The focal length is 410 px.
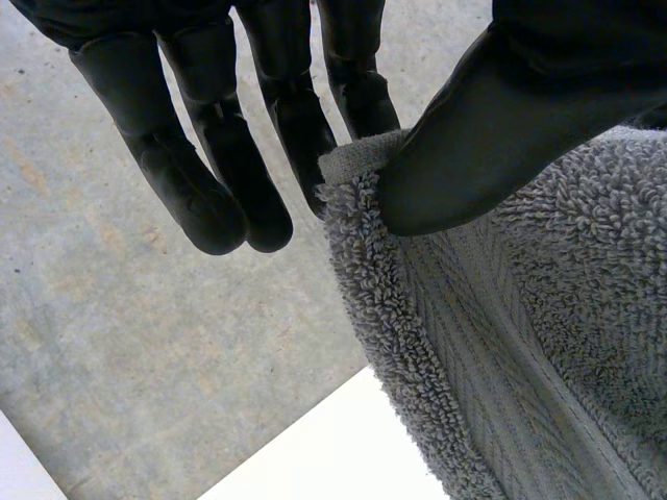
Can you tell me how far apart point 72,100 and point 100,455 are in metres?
0.585

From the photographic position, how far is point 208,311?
0.709m

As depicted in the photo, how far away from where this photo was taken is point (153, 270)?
2.269 ft

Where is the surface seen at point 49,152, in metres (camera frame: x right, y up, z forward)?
(-0.467, 0.166, 0.664)

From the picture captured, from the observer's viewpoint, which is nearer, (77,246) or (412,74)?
(77,246)

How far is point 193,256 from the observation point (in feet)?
2.329

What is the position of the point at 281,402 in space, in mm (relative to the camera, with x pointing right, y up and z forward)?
(-94, -267, 728)

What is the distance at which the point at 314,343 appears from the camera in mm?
753

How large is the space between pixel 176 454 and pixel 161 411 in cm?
7.6

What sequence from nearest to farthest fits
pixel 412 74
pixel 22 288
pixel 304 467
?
pixel 304 467 < pixel 22 288 < pixel 412 74

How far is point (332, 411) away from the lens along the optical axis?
2.190 feet

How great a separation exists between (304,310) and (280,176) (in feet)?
0.831

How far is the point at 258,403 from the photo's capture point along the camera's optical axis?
71.8 cm

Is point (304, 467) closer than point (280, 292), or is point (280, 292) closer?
point (304, 467)

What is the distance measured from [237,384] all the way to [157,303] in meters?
0.195

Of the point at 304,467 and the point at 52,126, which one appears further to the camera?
the point at 52,126

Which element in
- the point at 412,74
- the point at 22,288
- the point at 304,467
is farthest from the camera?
the point at 412,74

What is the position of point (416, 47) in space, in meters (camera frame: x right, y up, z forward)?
(0.173, 0.437, 0.862)

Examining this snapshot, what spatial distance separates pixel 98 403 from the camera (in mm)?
654

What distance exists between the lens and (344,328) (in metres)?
0.771

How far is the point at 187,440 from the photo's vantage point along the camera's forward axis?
0.683 meters

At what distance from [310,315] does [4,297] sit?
488 mm

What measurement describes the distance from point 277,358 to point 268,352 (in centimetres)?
2.0
